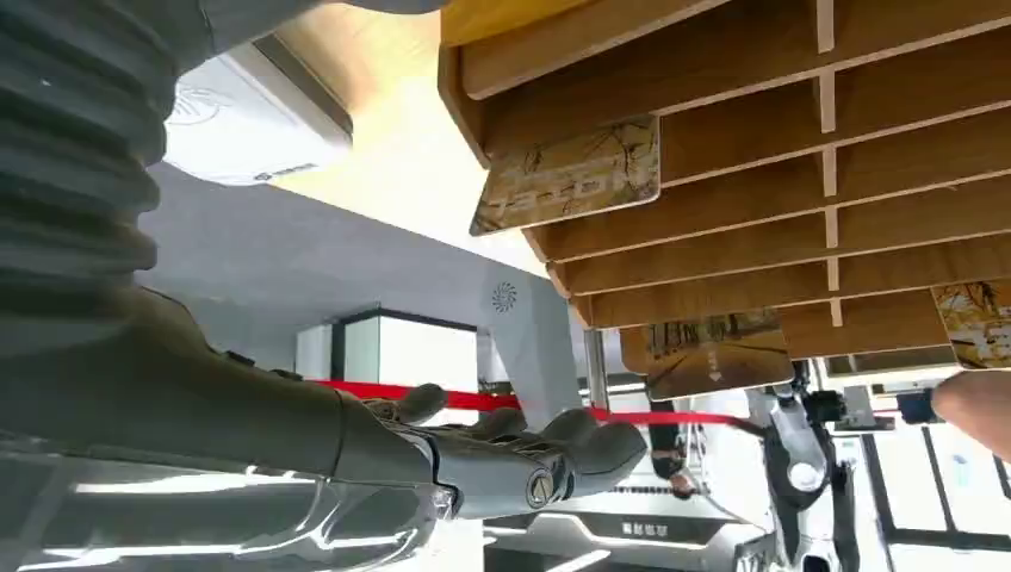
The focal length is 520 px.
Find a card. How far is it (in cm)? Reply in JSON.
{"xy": [584, 175], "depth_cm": 14.7}
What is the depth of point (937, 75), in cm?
14.3
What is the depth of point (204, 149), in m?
0.249
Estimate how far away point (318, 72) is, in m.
0.244
